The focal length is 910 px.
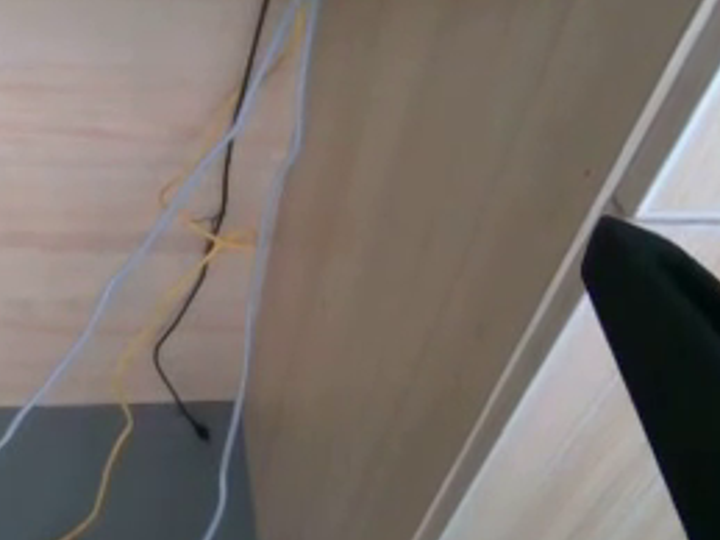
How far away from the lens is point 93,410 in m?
1.136

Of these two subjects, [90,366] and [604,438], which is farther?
[90,366]

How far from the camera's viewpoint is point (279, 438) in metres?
0.977

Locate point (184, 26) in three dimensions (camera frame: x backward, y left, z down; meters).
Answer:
(-0.796, 0.155, -0.211)

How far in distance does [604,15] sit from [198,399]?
0.865 metres

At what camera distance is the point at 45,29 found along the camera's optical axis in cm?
77.0

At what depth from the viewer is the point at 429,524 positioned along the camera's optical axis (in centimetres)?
59.6

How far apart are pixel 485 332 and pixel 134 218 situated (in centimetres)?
52.1

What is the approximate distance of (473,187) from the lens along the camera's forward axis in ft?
1.745

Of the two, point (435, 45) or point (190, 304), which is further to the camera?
point (190, 304)

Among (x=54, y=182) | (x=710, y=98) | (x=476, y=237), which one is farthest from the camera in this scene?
(x=54, y=182)

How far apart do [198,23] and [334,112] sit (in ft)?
0.490

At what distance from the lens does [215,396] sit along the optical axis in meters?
1.173

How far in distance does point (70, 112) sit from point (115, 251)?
18.7 cm

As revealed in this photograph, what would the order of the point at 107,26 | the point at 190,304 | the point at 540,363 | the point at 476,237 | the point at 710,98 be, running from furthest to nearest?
the point at 190,304, the point at 107,26, the point at 476,237, the point at 540,363, the point at 710,98

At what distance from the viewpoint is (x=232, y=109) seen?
86.7cm

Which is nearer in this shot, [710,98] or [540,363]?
[710,98]

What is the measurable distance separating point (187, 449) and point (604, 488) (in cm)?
68.2

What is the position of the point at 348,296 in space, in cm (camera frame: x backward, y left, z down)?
(-74.7, 1.4, 2.3)

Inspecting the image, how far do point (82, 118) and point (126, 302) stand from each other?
256mm

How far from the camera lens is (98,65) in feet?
2.642

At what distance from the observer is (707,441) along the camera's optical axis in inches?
4.41

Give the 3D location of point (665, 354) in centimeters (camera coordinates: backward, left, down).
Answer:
(-12.1, -3.5, 1.0)
